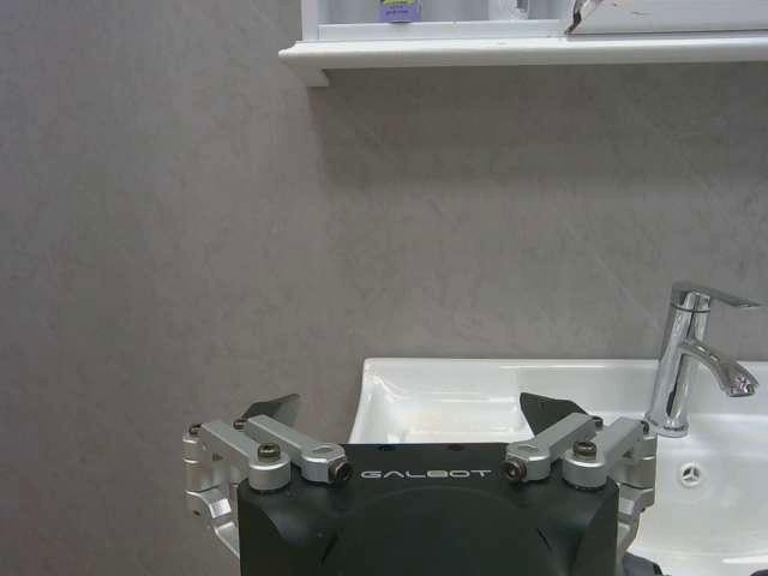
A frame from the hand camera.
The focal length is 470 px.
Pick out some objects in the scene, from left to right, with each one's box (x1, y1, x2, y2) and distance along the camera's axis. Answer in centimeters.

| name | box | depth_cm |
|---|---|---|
| white wall shelf | [280, 0, 768, 86] | 47.7 |
| white ceramic sink | [350, 359, 768, 576] | 54.4 |
| chrome faucet | [646, 282, 761, 437] | 55.1 |

